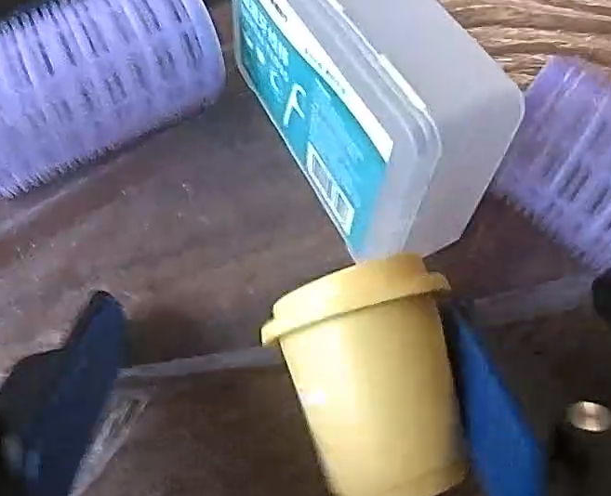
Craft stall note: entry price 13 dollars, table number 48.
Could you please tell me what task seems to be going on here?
The gripper seems to be picking up or moving a yellow cup-shaped container.
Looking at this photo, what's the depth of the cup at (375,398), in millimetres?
91 millimetres
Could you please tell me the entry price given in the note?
The entry price is 13 dollars.
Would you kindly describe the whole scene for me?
Two blue gripper fingers reach in from the bottom of the view, with a yellow cup-shaped container by the right one. Behind it is a translucent plastic box with a teal label, and a purple bristly roller lies on either side. Everything is on a brown surface that looks like wood.
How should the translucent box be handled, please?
Hold it gently by its sides and keep it level, so that the lid stays shut and nothing inside can spill.
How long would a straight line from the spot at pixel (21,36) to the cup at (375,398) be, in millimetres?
105 millimetres
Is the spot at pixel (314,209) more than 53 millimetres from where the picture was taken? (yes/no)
yes
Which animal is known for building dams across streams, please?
The beaver.
